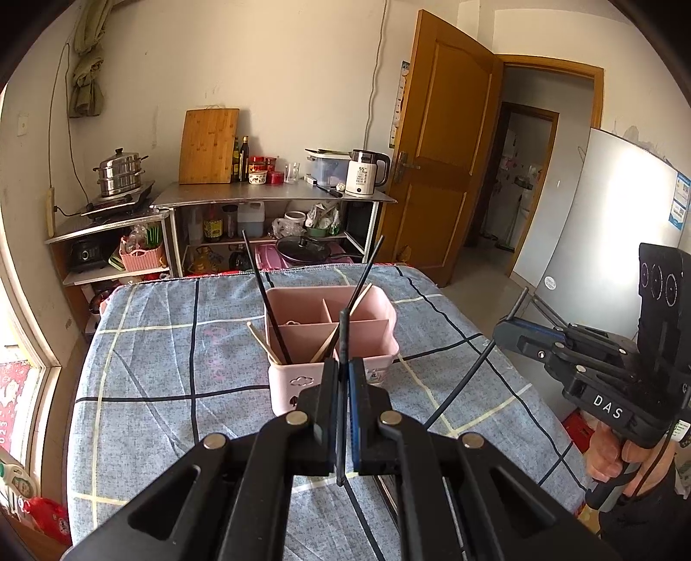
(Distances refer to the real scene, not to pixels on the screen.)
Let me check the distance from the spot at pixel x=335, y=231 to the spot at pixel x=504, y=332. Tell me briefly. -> Just about 1.542 meters.
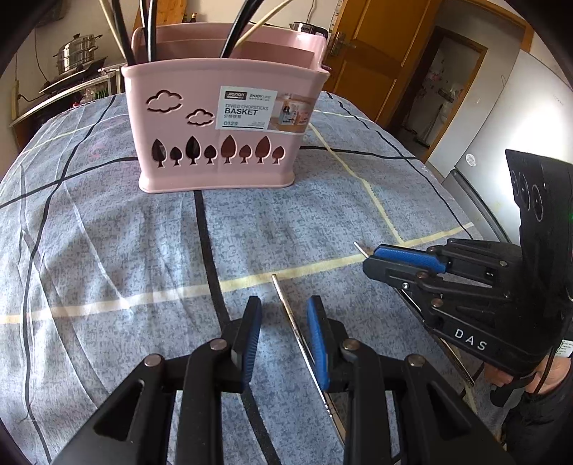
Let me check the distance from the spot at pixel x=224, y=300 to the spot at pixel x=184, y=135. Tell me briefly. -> Just about 0.118 meters.
